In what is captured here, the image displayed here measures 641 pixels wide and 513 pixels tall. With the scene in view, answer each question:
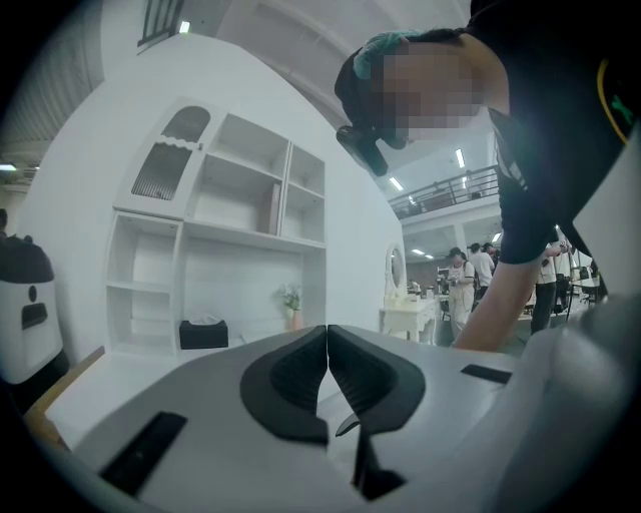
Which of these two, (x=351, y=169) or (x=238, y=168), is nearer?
(x=238, y=168)

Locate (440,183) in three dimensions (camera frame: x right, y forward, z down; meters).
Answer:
(3.312, 3.390, -2.013)

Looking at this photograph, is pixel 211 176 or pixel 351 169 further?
pixel 351 169

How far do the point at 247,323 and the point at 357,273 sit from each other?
1.000 metres

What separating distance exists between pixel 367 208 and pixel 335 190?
1.797 feet

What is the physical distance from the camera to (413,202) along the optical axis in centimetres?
405.3

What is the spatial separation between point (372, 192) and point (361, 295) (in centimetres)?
133.2

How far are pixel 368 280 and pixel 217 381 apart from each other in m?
1.569

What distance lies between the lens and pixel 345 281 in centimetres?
126.0

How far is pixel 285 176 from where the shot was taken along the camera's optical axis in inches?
29.23

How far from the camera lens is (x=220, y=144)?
2.323 feet

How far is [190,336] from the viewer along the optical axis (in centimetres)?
45.6

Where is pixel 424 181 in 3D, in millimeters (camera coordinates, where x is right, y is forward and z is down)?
(3036, 3760, -2196)

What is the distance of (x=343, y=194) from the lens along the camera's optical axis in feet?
4.635

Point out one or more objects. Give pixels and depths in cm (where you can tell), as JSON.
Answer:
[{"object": "oval mirror", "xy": [398, 273]}, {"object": "small potted plant", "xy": [291, 299], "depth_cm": 80.9}, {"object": "white dressing table", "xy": [408, 319], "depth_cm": 134.3}, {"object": "black tissue box", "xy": [203, 334], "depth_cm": 49.4}, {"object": "railed mezzanine", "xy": [451, 190], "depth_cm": 317.2}]

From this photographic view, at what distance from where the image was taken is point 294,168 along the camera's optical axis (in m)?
1.011

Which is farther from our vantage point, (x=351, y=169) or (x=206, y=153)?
(x=351, y=169)

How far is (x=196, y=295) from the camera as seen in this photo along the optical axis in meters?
0.597
